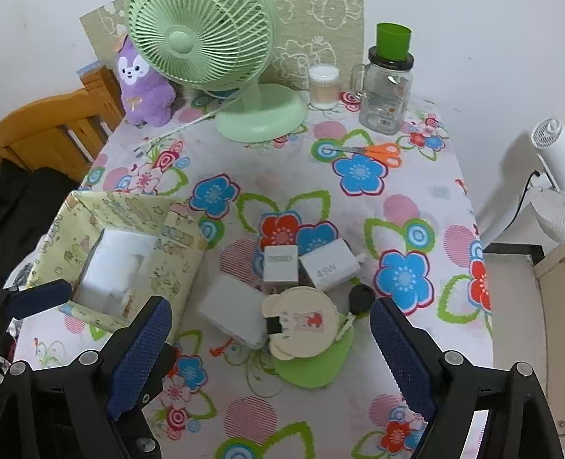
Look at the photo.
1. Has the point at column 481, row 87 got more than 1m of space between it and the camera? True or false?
False.
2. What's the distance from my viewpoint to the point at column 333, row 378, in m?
Approximately 0.262m.
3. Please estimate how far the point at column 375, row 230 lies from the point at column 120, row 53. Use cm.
Looks like 58.3cm.
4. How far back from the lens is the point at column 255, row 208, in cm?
38.4cm.
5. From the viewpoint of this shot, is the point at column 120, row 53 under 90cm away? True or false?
True.
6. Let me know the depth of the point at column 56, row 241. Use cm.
Maybe 28.8cm.
